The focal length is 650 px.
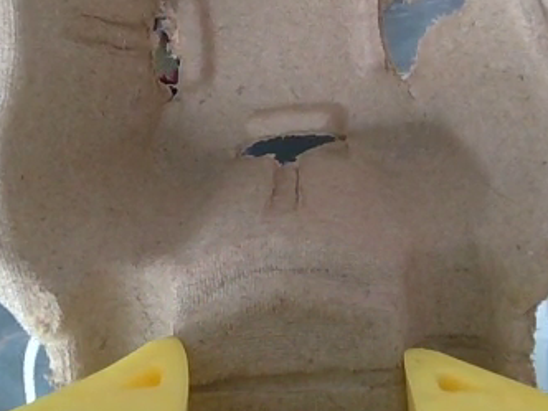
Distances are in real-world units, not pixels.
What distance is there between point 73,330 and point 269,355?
30 millimetres

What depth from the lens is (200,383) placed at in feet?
0.269

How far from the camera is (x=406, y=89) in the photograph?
0.117 m

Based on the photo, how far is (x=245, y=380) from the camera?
91 millimetres

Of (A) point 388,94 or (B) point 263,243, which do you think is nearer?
(B) point 263,243

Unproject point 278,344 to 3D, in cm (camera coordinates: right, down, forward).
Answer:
(0.1, 1.9, 9.0)

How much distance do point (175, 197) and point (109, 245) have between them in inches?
0.59

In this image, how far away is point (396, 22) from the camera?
122 mm

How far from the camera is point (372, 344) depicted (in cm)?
9.0

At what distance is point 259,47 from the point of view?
0.390ft

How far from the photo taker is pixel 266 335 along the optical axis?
0.090m

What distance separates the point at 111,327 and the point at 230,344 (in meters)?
0.021

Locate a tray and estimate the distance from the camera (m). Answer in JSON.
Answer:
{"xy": [268, 76], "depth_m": 0.120}

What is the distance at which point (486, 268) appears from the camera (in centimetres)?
9.4

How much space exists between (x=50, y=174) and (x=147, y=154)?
0.070 feet

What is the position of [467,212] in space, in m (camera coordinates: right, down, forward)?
(0.029, 0.001, 0.097)
